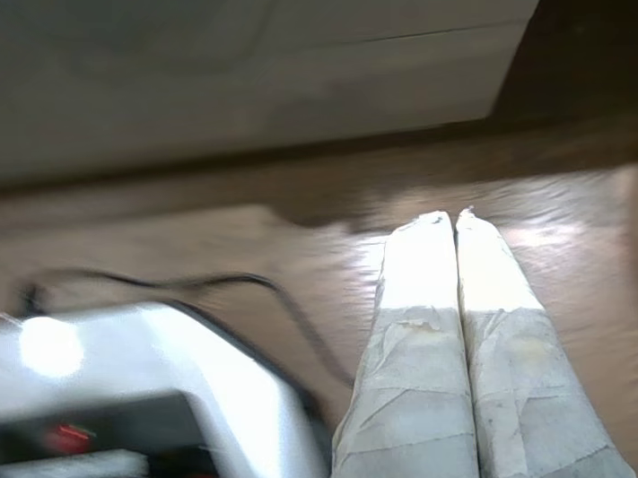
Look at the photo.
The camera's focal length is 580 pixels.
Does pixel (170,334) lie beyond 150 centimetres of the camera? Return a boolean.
false

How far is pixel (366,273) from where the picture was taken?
84.1 centimetres

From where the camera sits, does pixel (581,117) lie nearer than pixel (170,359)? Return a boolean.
false

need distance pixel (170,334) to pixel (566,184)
58.8 centimetres

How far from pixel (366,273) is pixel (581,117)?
40.2 centimetres

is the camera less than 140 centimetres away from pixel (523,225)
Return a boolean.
true

